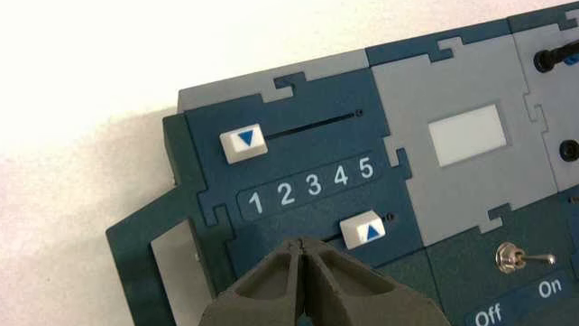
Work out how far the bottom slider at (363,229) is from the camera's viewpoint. Roughly 7.2 in from the viewpoint.
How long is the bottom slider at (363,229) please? Approximately 0.8 in.
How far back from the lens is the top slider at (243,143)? That's 6.7 in.
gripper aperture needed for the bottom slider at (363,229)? Around 0.5 in across.
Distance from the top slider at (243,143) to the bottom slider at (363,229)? approx 2.7 in
